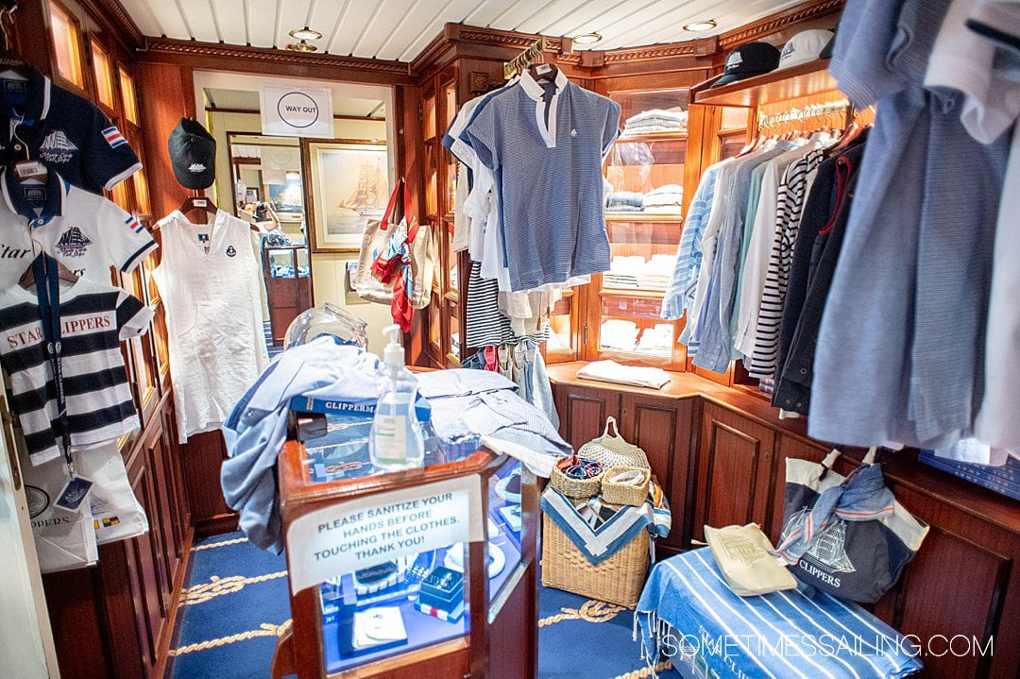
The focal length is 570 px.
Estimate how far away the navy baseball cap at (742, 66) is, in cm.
219.5
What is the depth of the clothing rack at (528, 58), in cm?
223.6
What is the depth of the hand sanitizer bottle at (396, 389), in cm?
116.2
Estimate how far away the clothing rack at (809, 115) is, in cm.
235.0
